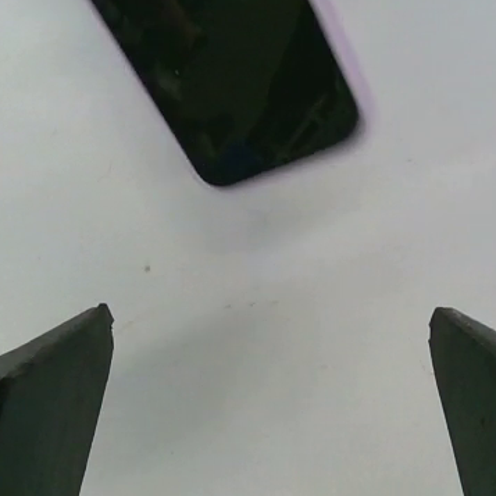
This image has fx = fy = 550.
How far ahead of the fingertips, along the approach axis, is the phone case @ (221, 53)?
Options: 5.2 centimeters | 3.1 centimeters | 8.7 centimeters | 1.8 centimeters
8.7 centimeters
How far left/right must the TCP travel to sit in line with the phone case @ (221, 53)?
Left: 1.7 centimeters
